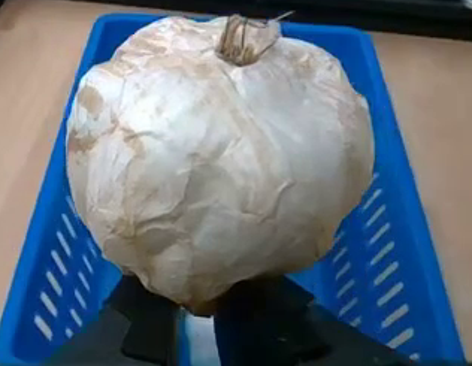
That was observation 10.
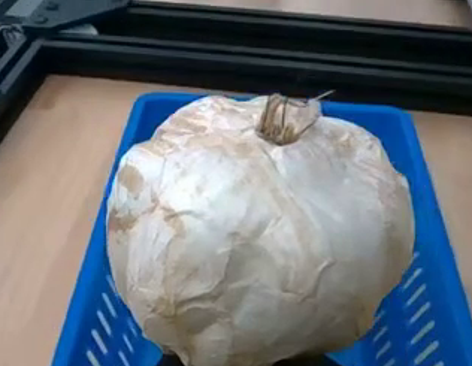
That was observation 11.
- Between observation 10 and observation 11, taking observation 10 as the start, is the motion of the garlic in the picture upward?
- No
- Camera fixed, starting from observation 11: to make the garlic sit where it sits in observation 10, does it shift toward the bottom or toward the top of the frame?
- Toward the top
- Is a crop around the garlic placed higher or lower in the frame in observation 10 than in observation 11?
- Higher
